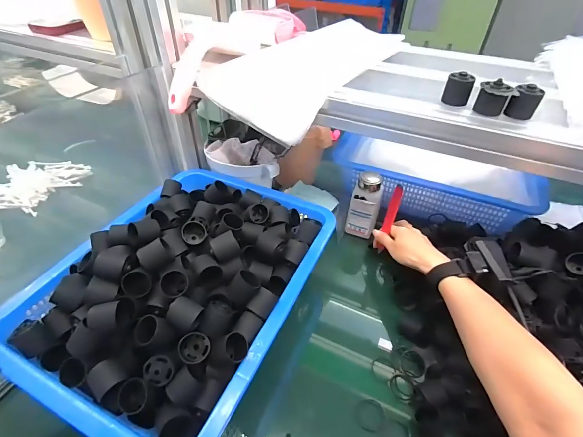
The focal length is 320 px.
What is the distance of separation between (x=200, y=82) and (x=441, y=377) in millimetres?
502

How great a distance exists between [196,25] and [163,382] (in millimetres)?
531

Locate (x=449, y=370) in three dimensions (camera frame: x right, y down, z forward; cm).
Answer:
(20.8, 20.0, 42.6)

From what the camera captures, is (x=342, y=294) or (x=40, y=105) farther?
(x=40, y=105)

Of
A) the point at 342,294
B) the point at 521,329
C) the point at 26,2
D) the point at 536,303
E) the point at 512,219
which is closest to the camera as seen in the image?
the point at 521,329

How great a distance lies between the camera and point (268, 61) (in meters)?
0.495

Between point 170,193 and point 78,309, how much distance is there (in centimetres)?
23.7

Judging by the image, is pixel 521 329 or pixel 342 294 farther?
pixel 342 294

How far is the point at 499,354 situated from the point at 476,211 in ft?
1.104

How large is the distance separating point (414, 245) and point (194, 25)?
19.79 inches

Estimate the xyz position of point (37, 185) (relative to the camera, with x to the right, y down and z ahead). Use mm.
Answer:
(-572, -75, 730)

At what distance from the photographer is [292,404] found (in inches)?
17.83

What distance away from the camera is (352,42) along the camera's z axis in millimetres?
589

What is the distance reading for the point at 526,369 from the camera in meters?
0.305

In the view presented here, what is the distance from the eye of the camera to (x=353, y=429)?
0.398 m

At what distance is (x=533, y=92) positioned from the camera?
1.141 ft

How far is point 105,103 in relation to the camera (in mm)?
1189

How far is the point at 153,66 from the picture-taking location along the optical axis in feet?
1.642

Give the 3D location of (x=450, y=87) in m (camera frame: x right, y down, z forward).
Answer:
(0.189, -0.156, 0.384)

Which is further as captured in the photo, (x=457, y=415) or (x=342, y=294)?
(x=342, y=294)

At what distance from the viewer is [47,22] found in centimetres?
65.6

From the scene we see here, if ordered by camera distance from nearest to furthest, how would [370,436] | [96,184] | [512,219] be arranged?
[370,436] → [512,219] → [96,184]

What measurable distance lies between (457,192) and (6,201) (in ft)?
3.033
